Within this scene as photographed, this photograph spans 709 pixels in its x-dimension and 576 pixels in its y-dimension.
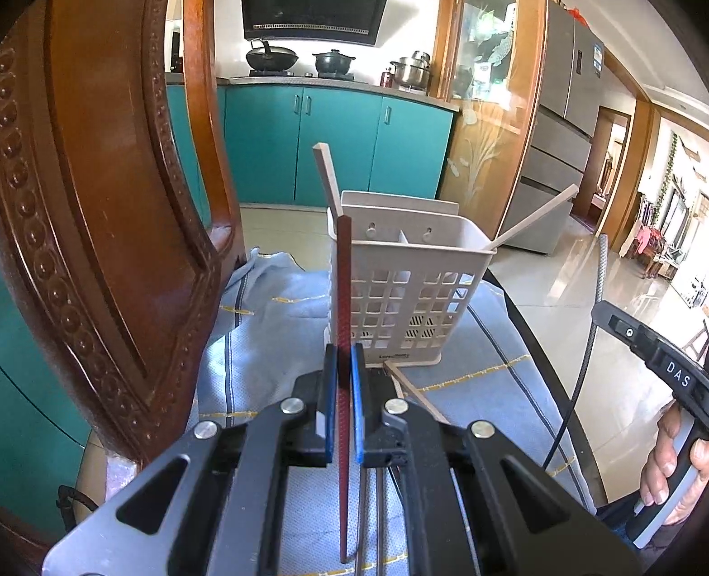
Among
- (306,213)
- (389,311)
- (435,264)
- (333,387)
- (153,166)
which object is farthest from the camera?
(306,213)

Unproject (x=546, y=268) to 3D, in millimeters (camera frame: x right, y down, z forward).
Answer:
(1348, -130, 1605)

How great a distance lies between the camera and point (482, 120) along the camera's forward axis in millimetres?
1066

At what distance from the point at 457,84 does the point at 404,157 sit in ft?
2.035

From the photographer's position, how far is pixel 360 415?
0.077m

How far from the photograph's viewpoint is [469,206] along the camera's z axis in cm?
124.3

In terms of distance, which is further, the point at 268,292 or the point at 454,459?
the point at 268,292

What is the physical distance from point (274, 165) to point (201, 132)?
129.5cm

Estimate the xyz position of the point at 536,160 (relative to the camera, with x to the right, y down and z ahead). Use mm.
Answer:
(1118, -764, 1291)

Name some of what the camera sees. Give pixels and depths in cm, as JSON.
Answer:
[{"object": "blue cloth", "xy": [263, 336], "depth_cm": 29.8}, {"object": "red chopstick", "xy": [344, 309], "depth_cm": 10.7}]

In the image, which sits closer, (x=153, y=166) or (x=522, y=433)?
(x=153, y=166)

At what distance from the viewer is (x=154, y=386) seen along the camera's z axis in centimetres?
13.3

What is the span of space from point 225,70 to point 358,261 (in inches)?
79.33

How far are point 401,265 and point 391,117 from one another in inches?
55.31

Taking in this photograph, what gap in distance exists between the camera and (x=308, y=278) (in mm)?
387

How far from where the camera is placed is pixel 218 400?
0.228m

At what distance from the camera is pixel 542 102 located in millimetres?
1061

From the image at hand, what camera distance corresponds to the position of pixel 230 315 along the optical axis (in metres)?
0.319
